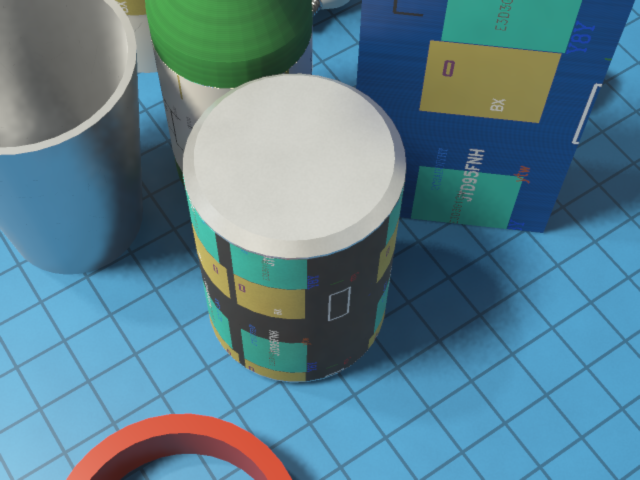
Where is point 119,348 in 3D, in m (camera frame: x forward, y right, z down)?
(0.418, -0.082, 0.045)

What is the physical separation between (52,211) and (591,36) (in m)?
0.20

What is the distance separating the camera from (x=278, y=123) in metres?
0.34

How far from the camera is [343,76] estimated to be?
491 mm

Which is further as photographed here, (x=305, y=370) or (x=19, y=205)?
(x=305, y=370)

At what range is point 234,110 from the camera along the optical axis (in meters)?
0.34

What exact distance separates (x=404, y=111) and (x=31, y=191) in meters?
0.14

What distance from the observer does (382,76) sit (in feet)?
1.21

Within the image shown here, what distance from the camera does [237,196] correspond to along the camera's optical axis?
32.5cm

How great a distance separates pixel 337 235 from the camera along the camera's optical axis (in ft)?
1.05

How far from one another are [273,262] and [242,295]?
0.03 meters

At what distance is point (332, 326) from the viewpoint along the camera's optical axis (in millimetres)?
368

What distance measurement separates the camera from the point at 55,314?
425 millimetres

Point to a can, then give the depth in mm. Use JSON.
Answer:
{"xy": [295, 222], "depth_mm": 320}

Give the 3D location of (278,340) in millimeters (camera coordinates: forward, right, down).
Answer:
(373, -15, 37)

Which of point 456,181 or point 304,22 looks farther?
point 456,181

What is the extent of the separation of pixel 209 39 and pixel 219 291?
89mm

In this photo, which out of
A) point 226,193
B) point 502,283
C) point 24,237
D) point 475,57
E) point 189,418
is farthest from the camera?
point 502,283
